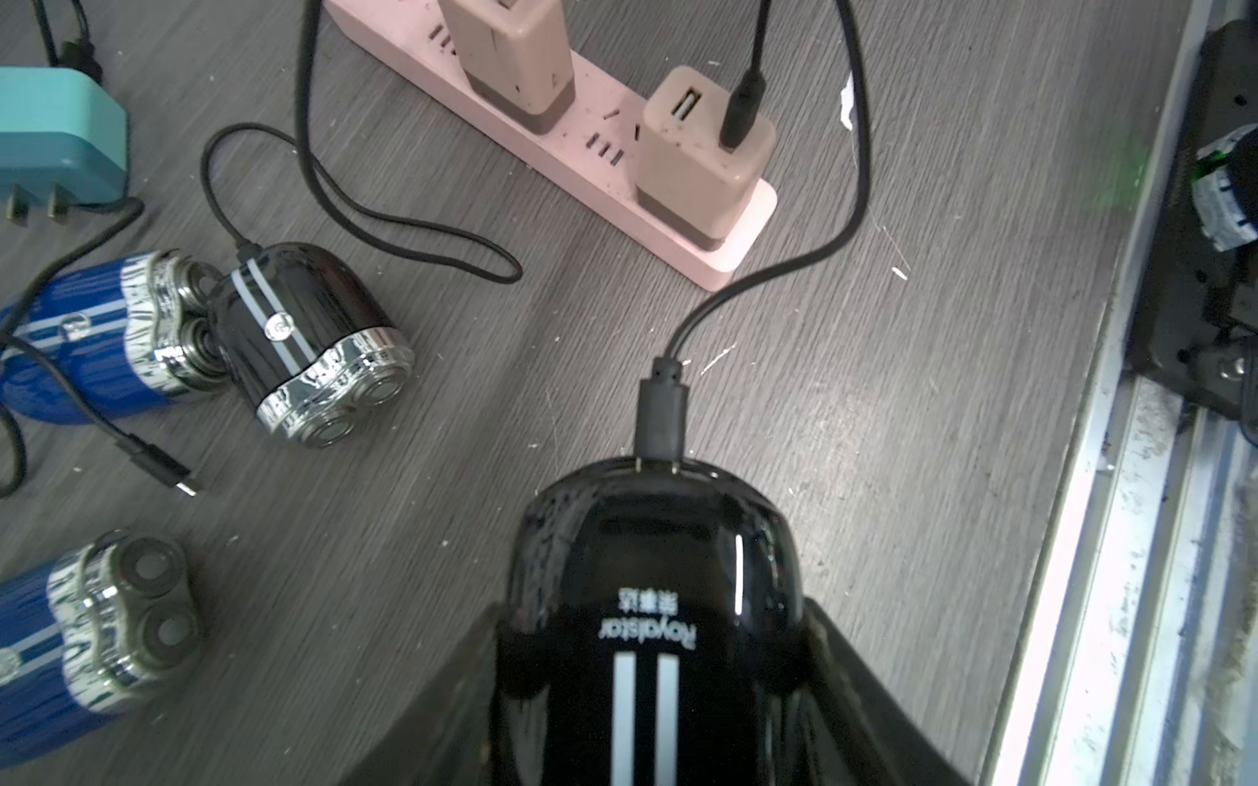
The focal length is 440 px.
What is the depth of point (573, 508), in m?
0.075
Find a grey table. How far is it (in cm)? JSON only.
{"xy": [918, 441], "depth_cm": 19.8}
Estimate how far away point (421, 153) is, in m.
0.213
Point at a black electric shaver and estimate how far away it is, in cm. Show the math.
Location: (651, 579)
Edge pixels: (504, 620), (804, 621)
Apparent span = √((804 - 504)² + (621 - 620)²) = 300 px
True span ≈ 5.0 cm
Depth = focal length × true span / apparent span = 440 × 5.0 / 300 = 7.3 cm
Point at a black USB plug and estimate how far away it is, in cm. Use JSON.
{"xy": [741, 109], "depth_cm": 12.9}
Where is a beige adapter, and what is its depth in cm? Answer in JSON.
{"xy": [701, 169], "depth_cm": 14.2}
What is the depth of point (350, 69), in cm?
22.0
